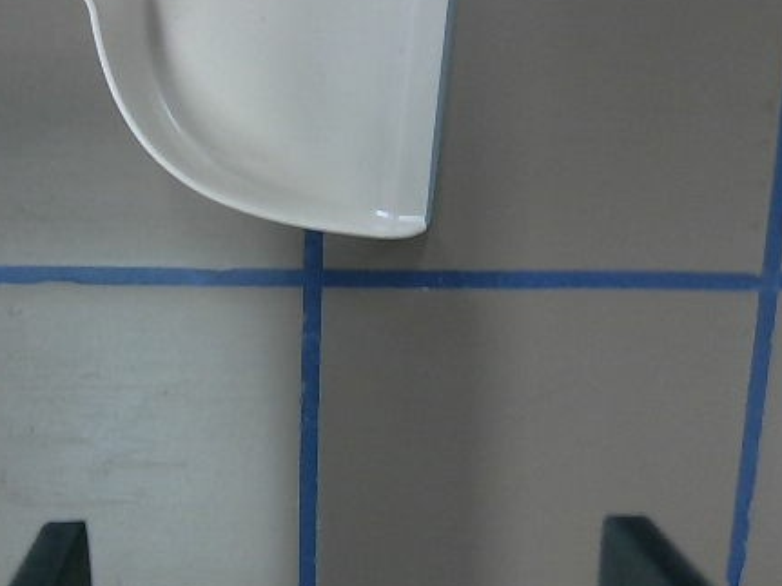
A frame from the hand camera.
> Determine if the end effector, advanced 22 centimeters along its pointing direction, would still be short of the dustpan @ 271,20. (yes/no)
yes
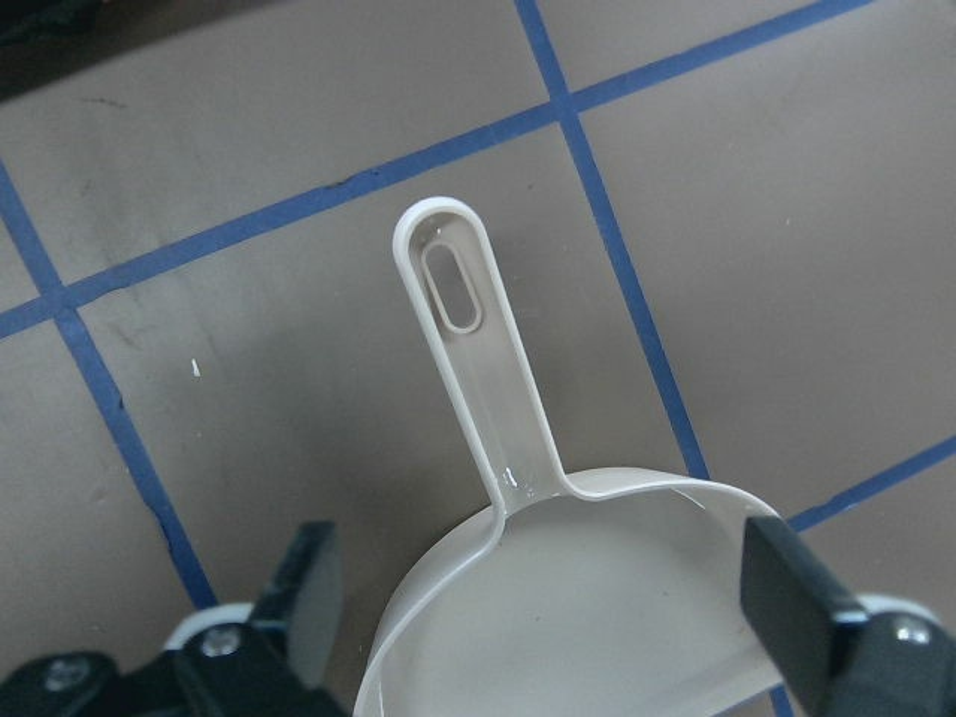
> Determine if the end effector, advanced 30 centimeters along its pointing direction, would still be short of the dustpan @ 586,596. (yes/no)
no
